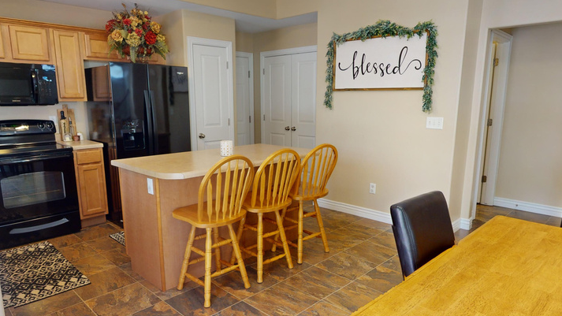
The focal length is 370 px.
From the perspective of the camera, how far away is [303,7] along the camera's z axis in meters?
4.50

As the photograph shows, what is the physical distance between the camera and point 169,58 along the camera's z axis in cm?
446

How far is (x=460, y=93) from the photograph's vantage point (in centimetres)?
345

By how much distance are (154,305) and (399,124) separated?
2846mm

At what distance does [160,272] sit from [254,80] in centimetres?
392

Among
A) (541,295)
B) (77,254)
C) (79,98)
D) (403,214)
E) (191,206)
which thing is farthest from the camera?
(79,98)

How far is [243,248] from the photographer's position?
294cm

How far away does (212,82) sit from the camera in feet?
14.9

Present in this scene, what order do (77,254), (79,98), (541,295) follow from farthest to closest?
(79,98)
(77,254)
(541,295)

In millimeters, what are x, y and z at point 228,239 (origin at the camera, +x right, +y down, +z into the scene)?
(-372, 588, 2608)

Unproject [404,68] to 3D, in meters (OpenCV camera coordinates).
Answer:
(1.24, -0.90, 3.70)

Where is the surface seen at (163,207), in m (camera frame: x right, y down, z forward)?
(-0.81, 0.34, 2.51)

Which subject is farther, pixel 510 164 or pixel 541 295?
pixel 510 164

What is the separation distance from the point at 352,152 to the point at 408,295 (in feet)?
10.5

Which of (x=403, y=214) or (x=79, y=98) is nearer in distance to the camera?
(x=403, y=214)

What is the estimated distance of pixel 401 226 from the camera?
150 cm

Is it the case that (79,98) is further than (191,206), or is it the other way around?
(79,98)

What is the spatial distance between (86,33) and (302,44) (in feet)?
8.86

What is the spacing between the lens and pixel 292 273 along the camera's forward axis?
287cm

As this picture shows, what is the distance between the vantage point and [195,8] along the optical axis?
13.6 ft

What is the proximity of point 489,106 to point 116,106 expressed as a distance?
13.7 feet

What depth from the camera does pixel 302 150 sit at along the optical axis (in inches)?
131

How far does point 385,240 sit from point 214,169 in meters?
2.08
